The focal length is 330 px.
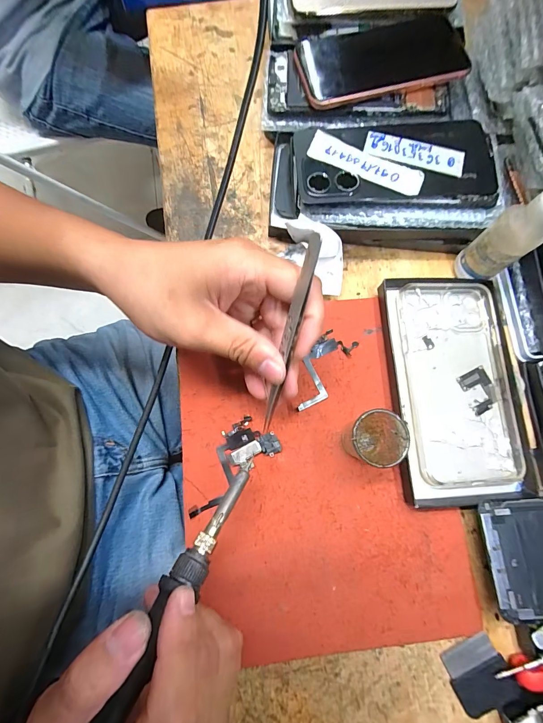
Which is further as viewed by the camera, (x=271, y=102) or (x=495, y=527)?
(x=271, y=102)

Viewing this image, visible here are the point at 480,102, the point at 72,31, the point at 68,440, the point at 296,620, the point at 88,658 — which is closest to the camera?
the point at 88,658

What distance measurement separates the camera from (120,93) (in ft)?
1.80

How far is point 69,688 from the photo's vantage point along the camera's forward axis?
0.14 m

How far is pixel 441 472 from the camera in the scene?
0.25 meters

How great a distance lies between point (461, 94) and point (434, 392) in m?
0.28

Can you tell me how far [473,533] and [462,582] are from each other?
0.04 meters

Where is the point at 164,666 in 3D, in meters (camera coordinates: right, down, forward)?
(-0.047, 0.133, 0.145)

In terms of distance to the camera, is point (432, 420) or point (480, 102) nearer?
point (432, 420)

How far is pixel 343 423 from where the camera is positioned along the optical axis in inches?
10.31

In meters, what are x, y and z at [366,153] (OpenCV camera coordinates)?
(0.078, -0.170, 0.272)

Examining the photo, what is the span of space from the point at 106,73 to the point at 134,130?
0.267ft

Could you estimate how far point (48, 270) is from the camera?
0.23 meters

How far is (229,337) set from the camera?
200mm

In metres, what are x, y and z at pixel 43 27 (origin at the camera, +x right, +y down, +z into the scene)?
(-0.352, -0.517, 0.514)

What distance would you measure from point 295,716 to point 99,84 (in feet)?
2.69

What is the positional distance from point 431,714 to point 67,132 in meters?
0.93

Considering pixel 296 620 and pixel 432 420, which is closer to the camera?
pixel 296 620

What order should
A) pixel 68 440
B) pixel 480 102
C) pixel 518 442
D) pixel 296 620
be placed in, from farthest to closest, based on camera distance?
pixel 68 440 > pixel 480 102 > pixel 518 442 > pixel 296 620

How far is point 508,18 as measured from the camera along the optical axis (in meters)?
0.27

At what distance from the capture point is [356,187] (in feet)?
0.87

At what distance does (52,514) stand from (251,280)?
11.43 inches

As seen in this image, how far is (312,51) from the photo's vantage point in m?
0.30
